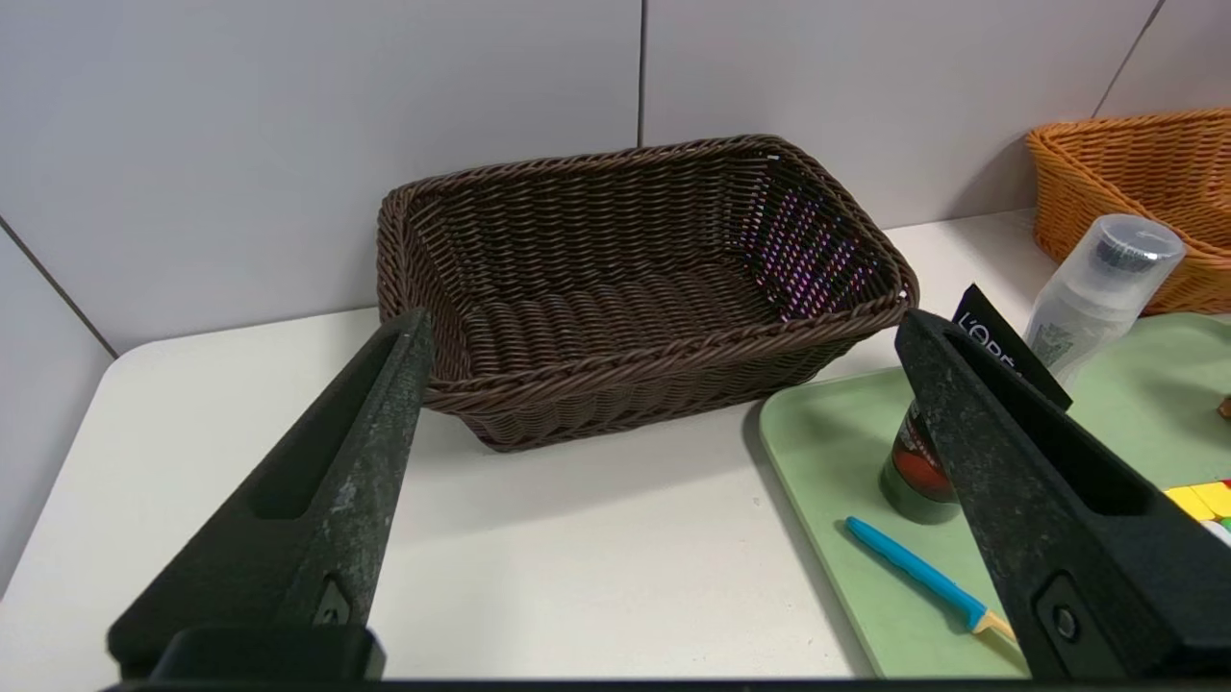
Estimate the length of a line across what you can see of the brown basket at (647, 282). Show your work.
Real span ≈ 18.7 cm
Opposite edges: (620, 152), (671, 417)
Apparent span = √((671 − 620)² + (417 − 152)²) = 270 px
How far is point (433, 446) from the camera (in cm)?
39.3
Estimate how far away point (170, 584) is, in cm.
6.5
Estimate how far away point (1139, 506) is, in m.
0.075
